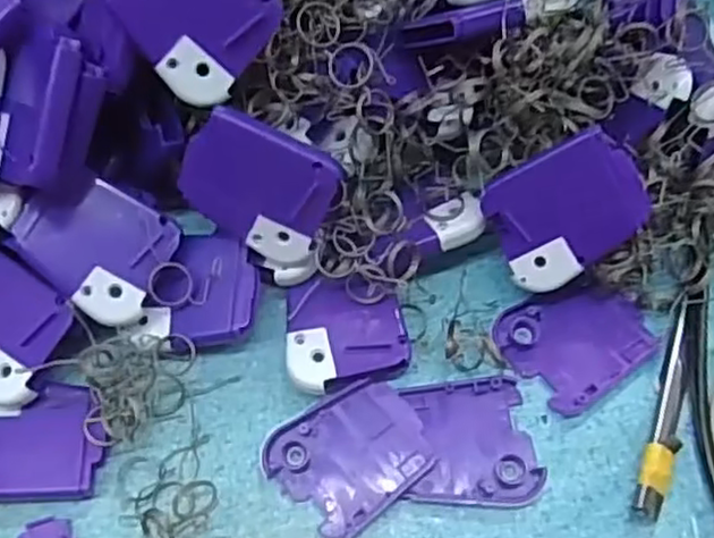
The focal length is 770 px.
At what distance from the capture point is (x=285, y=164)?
12.05 inches

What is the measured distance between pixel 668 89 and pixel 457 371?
149 millimetres

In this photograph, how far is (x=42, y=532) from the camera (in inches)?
11.82

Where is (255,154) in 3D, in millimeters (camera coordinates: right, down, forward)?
(-40, -45, 307)

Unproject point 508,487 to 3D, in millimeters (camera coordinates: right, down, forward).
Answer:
(62, 89, 313)

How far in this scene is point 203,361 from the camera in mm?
337

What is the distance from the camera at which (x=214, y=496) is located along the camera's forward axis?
0.314m

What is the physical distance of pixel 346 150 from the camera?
0.345 m

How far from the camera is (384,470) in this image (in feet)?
1.032

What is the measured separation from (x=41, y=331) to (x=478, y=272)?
194mm

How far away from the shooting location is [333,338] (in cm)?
33.0

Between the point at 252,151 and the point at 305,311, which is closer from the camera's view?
the point at 252,151

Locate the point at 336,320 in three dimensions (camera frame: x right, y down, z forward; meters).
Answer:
(-0.009, 0.022, 0.333)

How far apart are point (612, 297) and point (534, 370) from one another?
0.165 feet

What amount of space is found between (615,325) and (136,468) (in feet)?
0.712

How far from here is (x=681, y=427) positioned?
0.320 m

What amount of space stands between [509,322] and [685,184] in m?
0.093

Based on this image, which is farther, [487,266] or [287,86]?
[487,266]

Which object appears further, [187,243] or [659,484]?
[187,243]

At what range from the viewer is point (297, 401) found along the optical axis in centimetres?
33.2

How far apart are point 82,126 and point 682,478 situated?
0.906 feet
